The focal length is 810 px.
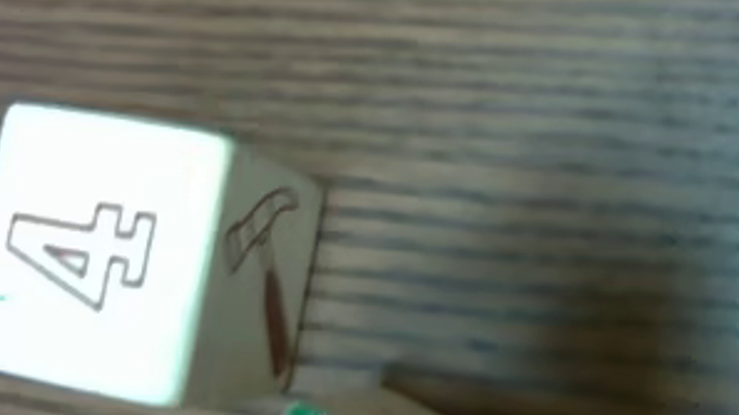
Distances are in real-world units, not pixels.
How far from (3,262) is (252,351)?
30 mm

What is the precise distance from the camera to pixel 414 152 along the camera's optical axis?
118 mm

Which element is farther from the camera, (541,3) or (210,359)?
(541,3)

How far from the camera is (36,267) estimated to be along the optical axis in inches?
3.82

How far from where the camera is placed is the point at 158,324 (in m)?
0.091

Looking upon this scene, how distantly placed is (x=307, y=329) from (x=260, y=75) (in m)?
0.039

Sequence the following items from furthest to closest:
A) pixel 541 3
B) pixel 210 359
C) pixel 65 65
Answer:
1. pixel 65 65
2. pixel 541 3
3. pixel 210 359

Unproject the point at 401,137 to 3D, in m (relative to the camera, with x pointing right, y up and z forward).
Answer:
(0.005, 0.010, 0.119)

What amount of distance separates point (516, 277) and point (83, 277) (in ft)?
0.178

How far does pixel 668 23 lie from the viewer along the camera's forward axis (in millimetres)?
110

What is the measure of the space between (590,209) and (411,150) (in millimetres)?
27

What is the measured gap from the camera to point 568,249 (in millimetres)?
109

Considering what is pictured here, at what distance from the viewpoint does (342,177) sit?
4.76 inches

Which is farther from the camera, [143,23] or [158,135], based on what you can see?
[143,23]

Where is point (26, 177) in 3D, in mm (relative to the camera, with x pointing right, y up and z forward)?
(-38, 3, 99)

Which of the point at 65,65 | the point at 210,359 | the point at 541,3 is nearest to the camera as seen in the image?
the point at 210,359

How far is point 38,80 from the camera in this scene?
0.457 ft

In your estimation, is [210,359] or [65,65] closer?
[210,359]

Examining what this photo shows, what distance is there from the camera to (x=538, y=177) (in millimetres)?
112

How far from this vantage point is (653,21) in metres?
0.111

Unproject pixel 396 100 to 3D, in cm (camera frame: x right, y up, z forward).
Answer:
(0.4, 1.5, 12.0)
